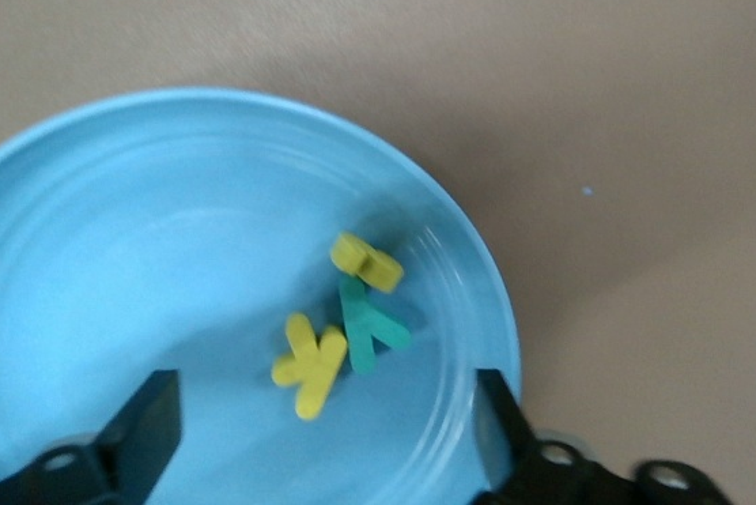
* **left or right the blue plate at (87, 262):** left
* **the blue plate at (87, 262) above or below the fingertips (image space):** above
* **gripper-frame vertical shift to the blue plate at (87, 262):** up: 4cm
